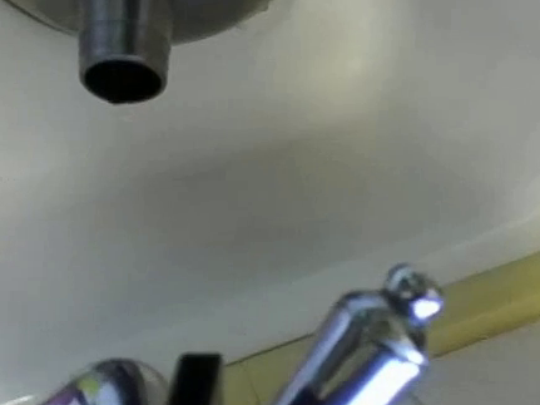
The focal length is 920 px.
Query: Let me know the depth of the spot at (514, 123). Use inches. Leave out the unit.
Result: 17.8
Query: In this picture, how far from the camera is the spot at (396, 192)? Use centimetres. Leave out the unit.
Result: 46.8
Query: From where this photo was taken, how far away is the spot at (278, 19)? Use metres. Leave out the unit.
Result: 0.508
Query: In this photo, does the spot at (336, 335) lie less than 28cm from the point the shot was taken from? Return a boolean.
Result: True
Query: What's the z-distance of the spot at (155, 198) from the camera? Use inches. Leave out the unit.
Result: 20.0
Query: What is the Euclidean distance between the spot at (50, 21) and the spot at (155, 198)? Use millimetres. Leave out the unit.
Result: 121
